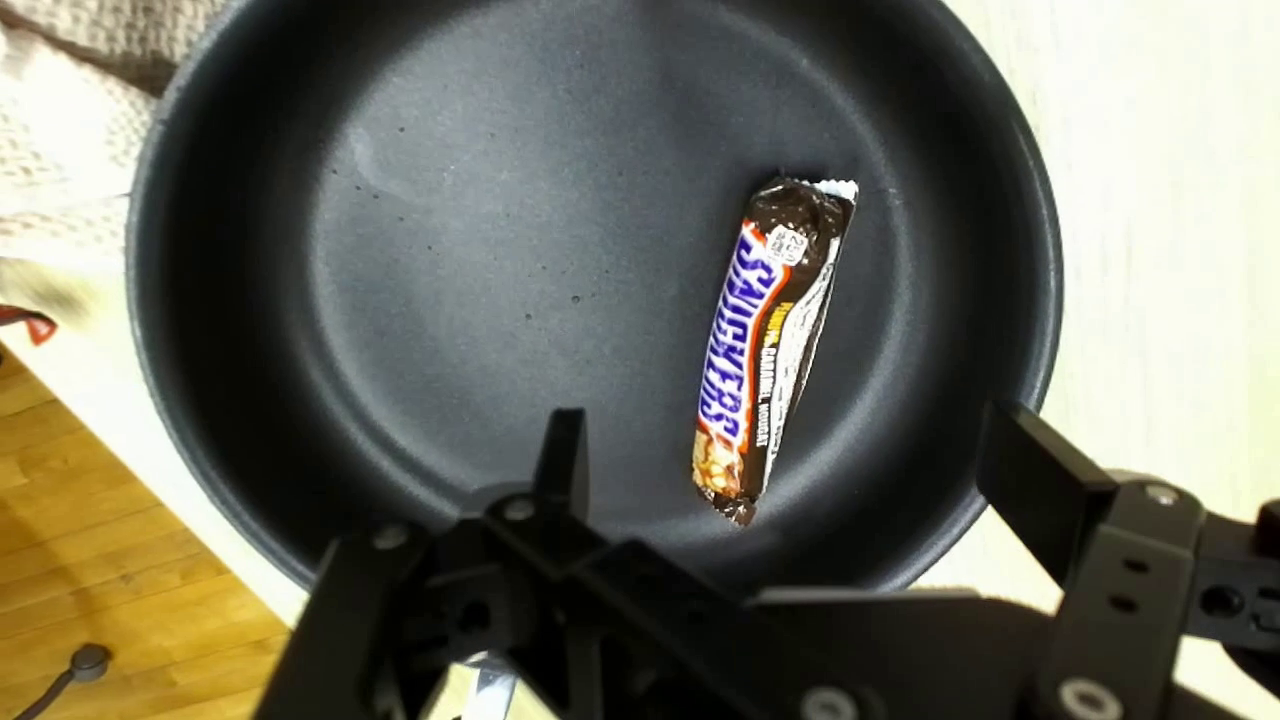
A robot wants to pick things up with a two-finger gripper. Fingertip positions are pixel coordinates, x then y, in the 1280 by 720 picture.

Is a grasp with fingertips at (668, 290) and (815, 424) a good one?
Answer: Yes

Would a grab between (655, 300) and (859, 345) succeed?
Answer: Yes

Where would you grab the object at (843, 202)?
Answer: [[674, 346], [832, 362]]

